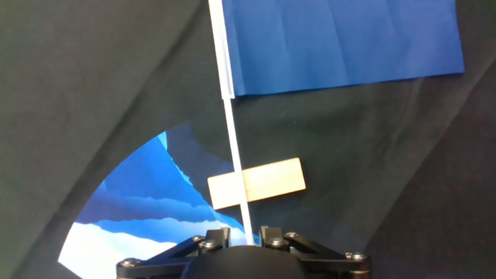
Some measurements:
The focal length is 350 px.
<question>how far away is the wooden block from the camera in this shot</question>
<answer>27.6 cm.</answer>
